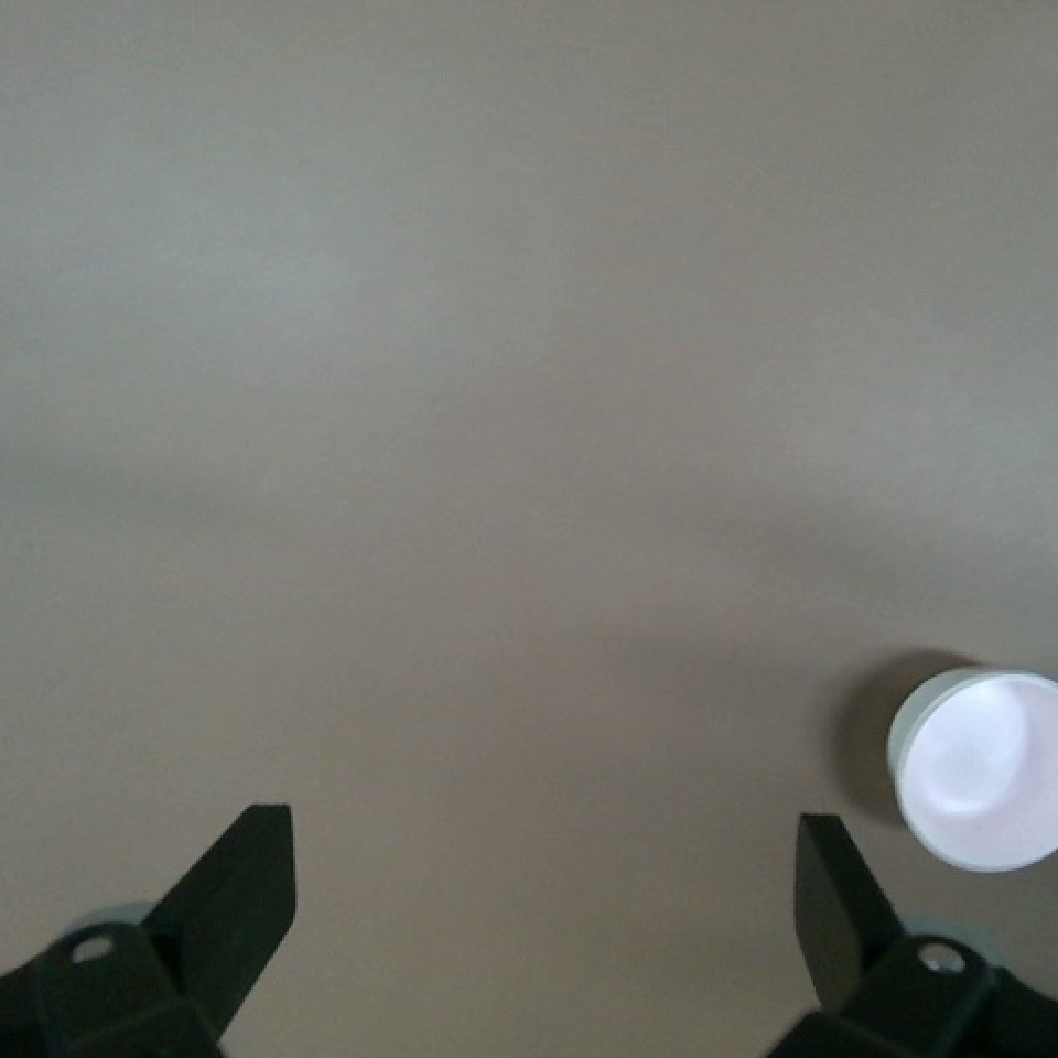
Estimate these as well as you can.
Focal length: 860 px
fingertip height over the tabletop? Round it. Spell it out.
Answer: Fourteen inches.
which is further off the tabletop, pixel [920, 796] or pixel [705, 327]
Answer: Pixel [920, 796].
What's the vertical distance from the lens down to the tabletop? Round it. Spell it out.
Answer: Twenty inches.
